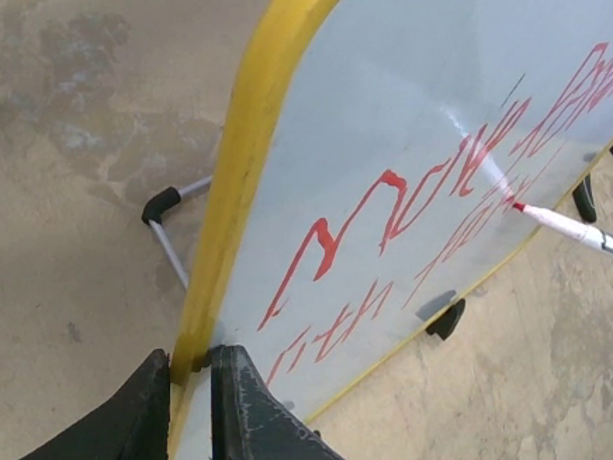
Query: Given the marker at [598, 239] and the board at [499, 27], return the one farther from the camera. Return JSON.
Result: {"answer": "marker"}
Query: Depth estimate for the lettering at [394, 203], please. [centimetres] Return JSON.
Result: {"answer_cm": 16}
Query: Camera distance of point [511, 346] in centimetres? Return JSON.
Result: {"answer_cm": 48}
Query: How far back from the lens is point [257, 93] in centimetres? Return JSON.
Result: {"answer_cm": 8}
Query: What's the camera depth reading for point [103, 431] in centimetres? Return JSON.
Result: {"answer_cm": 9}
